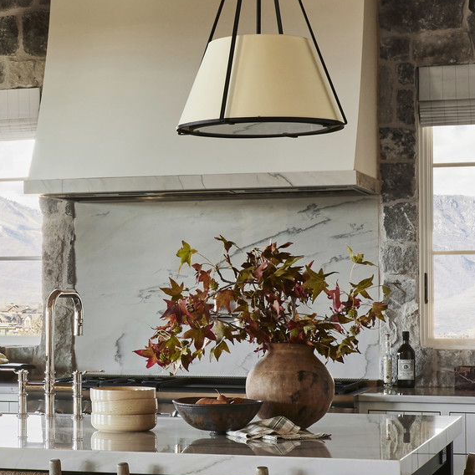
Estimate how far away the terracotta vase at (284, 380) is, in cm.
297.7
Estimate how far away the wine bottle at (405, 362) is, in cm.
491.4
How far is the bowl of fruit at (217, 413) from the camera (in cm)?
288.5
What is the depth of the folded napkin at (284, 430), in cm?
284.0
